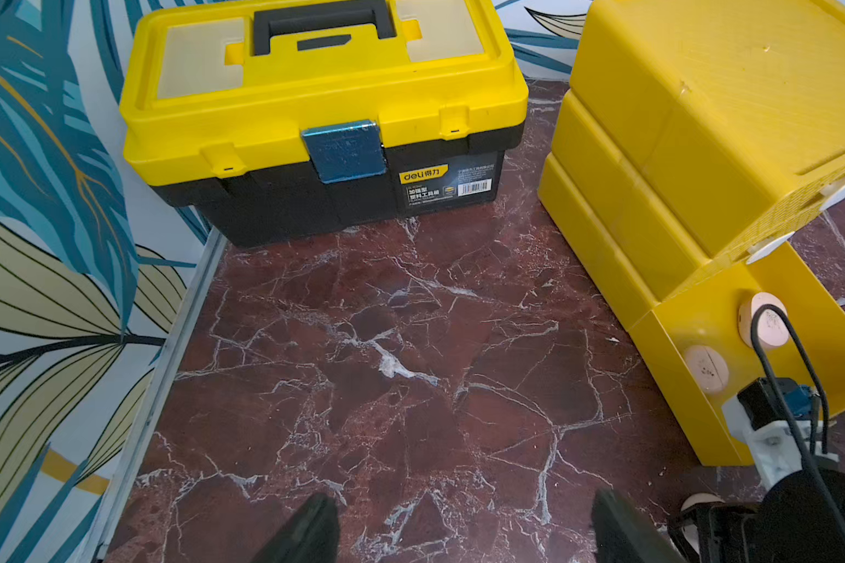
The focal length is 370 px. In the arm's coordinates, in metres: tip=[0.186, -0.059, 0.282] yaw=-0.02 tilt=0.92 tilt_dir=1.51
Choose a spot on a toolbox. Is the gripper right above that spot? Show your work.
Toolbox: pixel (325, 95)
Where the gripper would land: (446, 489)
Offset right in the picture ≈ -0.109 m
Offset up in the picture ≈ 0.278 m
Picture right, in the arm's axes = (cos(yaw), sin(yaw)) = (cos(-0.02), sin(-0.02)) = (1.000, -0.020)
Picture up, in the arm's axes = (-sin(yaw), cos(yaw)) = (0.020, 1.000)
Move = offset right · picture right + offset up · picture up = -0.109 · (1.000, -0.020) + 0.278 · (0.020, 1.000) = (-0.103, 0.280) m
Goal = tip + move = (0.186, -0.059) + (-0.103, 0.280) = (0.083, 0.221) m
Length of the move = √((-0.103)² + 0.280²) = 0.298 m
Lined up (within 0.02 m)? 0.298 ≥ 0.02, so no
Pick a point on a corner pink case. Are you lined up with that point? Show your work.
Corner pink case: pixel (707, 369)
Where the gripper would land: (446, 489)
Offset right in the picture ≈ 0.264 m
Offset up in the picture ≈ 0.103 m
Picture right, in the arm's axes = (cos(yaw), sin(yaw)) = (cos(-0.02), sin(-0.02)) = (1.000, -0.020)
Picture up, in the arm's axes = (-sin(yaw), cos(yaw)) = (0.020, 1.000)
Move = offset right · picture right + offset up · picture up = 0.264 · (1.000, -0.020) + 0.103 · (0.020, 1.000) = (0.266, 0.098) m
Goal = tip + move = (0.186, -0.059) + (0.266, 0.098) = (0.452, 0.039) m
Length of the move = √(0.266² + 0.098²) = 0.283 m
Lined up (within 0.02 m)? 0.283 ≥ 0.02, so no
